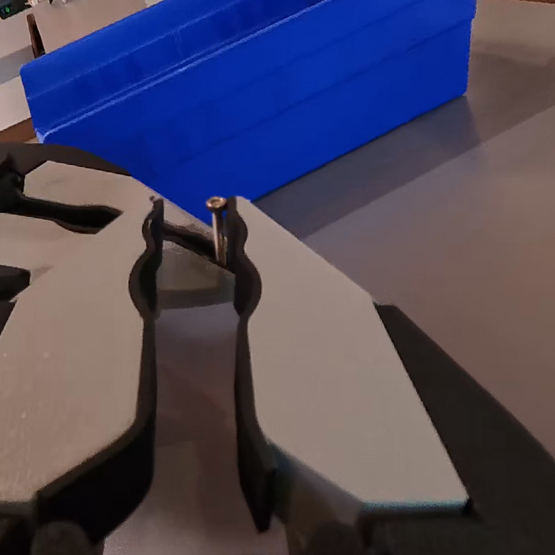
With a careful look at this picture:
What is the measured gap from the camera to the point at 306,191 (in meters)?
0.343

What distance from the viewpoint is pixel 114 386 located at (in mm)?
76

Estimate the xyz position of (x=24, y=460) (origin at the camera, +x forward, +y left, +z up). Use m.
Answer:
(0.065, 0.033, -0.023)

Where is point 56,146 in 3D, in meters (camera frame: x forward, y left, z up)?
(0.208, 0.093, 0.055)

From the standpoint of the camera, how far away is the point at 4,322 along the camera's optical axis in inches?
3.31

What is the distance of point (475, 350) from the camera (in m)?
0.225

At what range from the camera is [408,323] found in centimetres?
9.6

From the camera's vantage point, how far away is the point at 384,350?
9.0 centimetres

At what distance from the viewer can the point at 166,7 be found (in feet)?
1.438

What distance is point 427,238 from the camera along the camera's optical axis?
0.281 metres

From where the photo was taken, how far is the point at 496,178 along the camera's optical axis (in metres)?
0.305

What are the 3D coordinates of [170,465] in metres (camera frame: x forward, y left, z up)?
(0.214, 0.044, -0.076)
